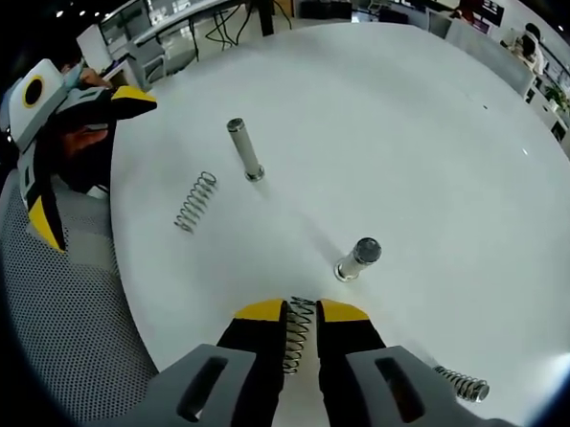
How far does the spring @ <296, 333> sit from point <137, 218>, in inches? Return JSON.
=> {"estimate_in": 7.2}
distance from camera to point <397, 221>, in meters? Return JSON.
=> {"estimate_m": 0.138}
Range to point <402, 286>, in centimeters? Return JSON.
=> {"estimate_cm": 11.7}
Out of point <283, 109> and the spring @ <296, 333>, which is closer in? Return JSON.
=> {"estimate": "spring @ <296, 333>"}
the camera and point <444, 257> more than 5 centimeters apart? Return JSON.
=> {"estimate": true}
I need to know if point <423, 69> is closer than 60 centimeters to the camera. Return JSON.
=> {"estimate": true}
